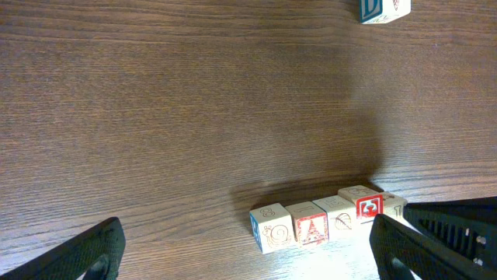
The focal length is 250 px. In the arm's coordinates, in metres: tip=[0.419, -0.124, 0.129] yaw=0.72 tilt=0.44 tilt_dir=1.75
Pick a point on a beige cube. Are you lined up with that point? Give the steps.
Beige cube: at (269, 217)
Where the gripper would land: (211, 165)
Error right in the picture ≈ 0.048 m
Error up in the picture ≈ -0.044 m
Picture right, in the arm's axes = (cos(yaw), sin(yaw)) = (cos(0.72), sin(0.72)) = (0.752, 0.659)
Picture up, in the arm's axes = (-sin(yaw), cos(yaw)) = (-0.659, 0.752)
Move = error right × picture right + error up × picture up = 0.048 × (0.752, 0.659) + (-0.044) × (-0.659, 0.752) = (0.065, -0.001) m
Target = tip + move = (0.419, -0.124) + (0.065, -0.001) = (0.484, -0.125) m
Length of the move = √(0.065² + (-0.001)²) = 0.065 m
Lined up (within 0.02 m)? 0.065 ≥ 0.02, so no
